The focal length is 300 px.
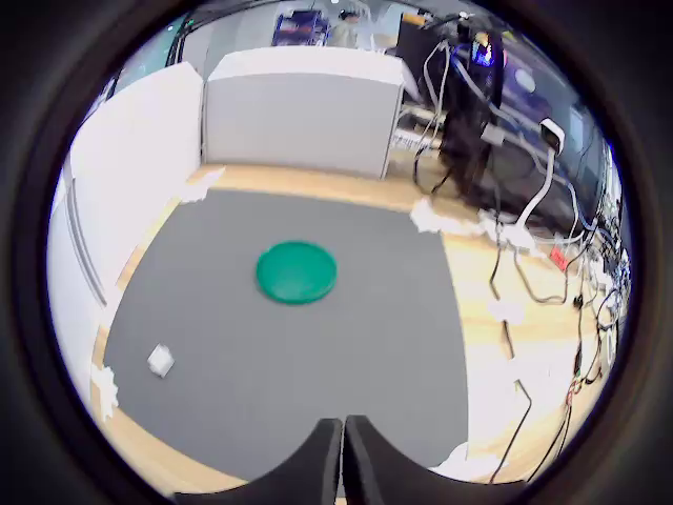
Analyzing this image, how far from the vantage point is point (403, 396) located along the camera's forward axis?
228 millimetres

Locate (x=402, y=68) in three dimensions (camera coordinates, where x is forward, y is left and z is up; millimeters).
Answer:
(372, -104, 321)

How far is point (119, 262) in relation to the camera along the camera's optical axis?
0.887 feet

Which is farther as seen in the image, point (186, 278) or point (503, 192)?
point (503, 192)

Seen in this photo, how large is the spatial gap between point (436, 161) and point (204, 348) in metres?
0.592

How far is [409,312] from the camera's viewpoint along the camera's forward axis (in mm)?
295

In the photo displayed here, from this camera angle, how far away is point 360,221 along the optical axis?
39.8cm

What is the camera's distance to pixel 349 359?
0.827 feet

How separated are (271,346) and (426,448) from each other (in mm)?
172

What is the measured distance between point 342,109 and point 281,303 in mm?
312

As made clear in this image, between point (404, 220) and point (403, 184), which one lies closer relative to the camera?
point (404, 220)

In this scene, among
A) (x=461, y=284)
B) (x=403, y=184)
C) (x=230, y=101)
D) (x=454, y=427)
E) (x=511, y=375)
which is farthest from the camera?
(x=403, y=184)

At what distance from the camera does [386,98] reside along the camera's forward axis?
1.267ft

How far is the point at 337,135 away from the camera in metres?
0.448

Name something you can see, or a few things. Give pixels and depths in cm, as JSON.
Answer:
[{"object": "white terminal", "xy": [160, 360], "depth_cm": 19.7}, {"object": "green lid", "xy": [298, 274], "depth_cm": 31.2}]

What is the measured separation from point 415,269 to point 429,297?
42 millimetres

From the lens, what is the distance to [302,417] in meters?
0.206

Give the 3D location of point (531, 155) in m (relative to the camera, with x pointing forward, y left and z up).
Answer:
(0.370, -0.345, 0.191)
